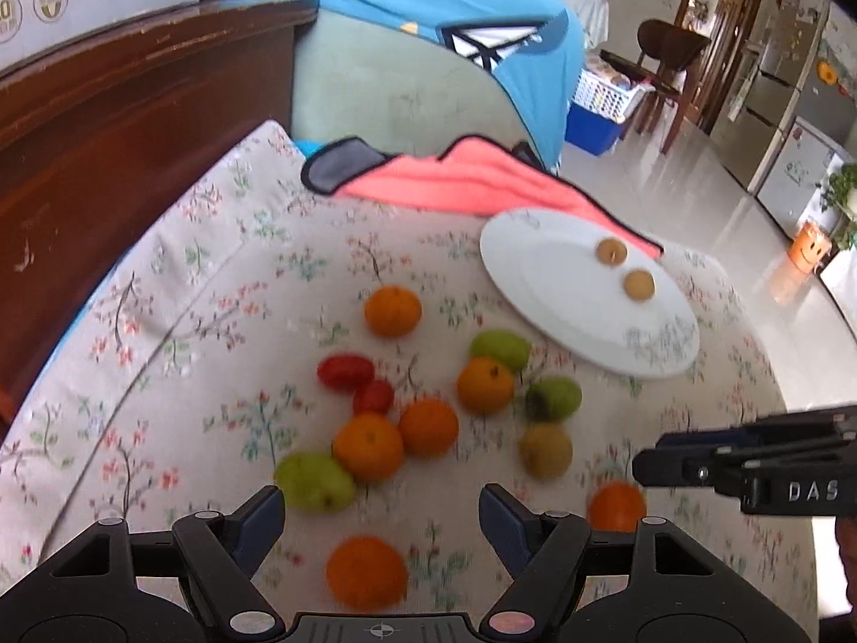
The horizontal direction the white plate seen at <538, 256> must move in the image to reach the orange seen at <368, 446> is left.
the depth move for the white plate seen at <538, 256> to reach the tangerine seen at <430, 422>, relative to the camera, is closer
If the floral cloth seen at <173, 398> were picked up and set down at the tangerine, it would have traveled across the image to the right.
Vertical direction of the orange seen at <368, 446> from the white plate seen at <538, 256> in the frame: down
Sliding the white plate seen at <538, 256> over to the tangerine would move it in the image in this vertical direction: down.
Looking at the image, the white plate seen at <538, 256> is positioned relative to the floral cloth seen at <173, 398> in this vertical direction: up.
